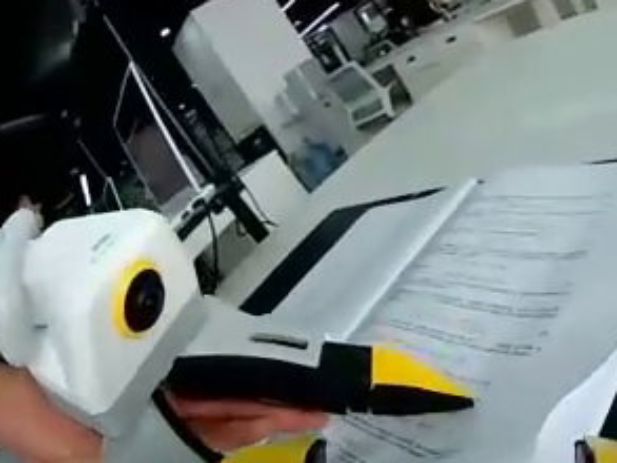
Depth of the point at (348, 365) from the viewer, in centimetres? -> Estimated at 18.3 cm.
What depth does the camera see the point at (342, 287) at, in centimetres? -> 37.6 cm.
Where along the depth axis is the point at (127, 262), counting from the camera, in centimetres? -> I'd say 13.9 cm.
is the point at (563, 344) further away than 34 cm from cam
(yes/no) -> no
